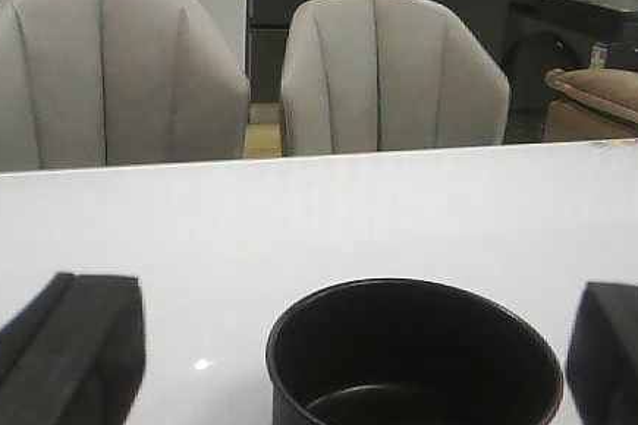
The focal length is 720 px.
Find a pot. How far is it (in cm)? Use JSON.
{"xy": [417, 394], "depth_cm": 53.1}
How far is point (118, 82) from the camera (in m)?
1.300
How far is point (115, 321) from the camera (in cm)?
9.8
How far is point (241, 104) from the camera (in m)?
1.280
